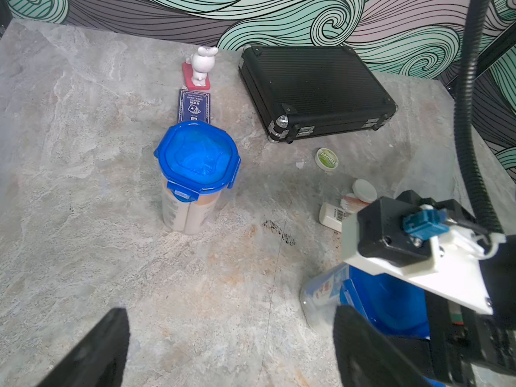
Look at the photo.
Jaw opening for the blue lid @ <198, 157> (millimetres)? roughly 84 millimeters
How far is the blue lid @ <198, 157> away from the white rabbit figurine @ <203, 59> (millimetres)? roughly 278 millimeters
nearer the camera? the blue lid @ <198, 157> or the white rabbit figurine the blue lid
